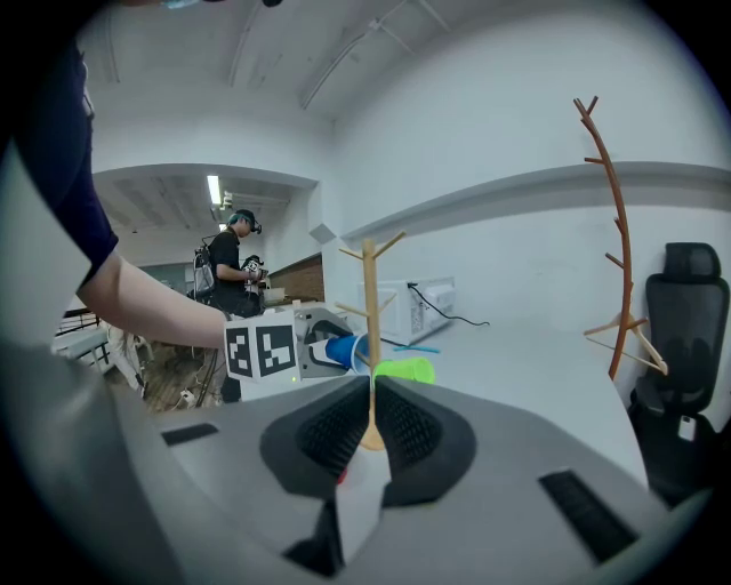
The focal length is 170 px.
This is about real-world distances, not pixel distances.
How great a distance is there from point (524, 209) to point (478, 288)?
0.512m

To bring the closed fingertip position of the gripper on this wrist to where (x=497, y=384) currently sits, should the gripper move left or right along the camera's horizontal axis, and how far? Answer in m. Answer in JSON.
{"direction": "right", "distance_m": 0.315}

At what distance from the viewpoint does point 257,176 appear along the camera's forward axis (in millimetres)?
1353

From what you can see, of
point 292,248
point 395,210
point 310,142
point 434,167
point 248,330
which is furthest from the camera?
point 292,248

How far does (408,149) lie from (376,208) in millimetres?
508

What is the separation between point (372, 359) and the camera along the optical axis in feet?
0.921

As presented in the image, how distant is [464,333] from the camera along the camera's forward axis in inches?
28.42

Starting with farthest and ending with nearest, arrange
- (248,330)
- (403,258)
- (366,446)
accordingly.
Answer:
(403,258) → (366,446) → (248,330)

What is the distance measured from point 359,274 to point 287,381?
65.56 inches

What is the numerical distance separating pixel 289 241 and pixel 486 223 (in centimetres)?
332.9

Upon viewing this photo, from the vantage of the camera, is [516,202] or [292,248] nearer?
[516,202]

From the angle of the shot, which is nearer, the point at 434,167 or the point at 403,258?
the point at 434,167

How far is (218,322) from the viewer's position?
0.641ft

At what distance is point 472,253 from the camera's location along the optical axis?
0.929 metres

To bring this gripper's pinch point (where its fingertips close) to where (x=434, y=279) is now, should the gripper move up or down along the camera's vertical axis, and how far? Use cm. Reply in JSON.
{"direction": "up", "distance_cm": 9.3}

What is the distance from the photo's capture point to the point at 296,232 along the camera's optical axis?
2.877 meters

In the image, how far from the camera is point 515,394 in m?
0.282

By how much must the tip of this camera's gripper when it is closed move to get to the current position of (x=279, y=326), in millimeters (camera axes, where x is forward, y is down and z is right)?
(72, -10, -98)

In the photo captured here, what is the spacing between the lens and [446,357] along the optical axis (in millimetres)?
524

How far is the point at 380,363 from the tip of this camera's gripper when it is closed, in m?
0.184

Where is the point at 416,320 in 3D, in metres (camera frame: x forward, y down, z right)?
(0.638, 0.123, 0.170)

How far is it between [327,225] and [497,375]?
1.729 meters

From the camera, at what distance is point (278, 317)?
0.592ft

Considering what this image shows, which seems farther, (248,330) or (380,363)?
(380,363)

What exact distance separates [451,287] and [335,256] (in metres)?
1.263

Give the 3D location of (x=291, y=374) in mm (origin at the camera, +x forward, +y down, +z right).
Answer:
(177, 100, -93)

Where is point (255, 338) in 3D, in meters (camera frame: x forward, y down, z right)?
(0.147, 0.050, -0.115)
